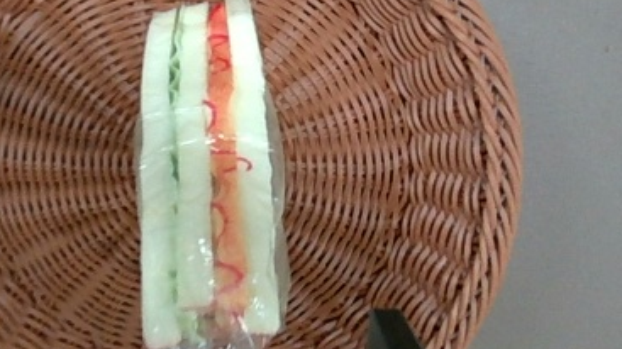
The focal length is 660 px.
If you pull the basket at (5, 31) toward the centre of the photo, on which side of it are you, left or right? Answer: right
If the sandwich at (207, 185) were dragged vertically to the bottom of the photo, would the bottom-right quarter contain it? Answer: no
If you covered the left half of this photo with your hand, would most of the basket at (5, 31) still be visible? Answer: no
